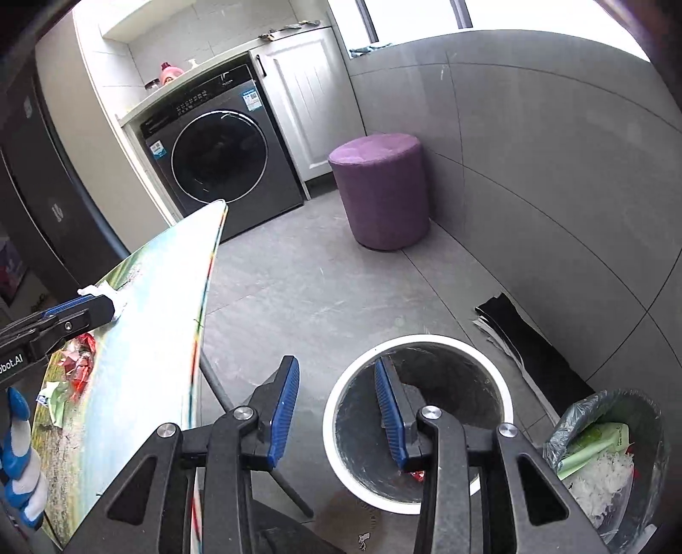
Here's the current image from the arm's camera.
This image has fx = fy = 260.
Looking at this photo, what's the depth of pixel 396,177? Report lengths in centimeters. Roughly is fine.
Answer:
71 cm
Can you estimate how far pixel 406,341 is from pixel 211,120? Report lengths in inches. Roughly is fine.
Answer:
48 in
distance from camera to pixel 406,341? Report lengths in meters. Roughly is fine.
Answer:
0.37 m
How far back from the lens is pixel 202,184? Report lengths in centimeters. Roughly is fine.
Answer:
109 cm
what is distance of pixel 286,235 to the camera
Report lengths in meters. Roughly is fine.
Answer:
1.20 m
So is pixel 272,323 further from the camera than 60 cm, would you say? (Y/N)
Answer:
Y
